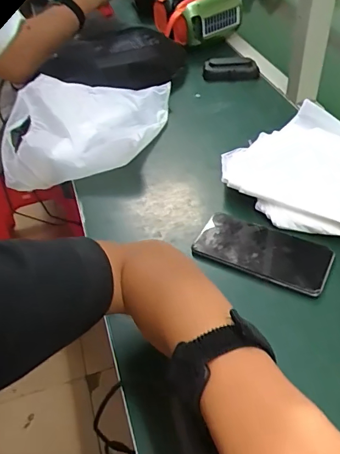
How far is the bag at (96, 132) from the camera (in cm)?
68.8
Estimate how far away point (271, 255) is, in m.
0.49
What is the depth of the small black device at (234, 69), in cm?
82.7
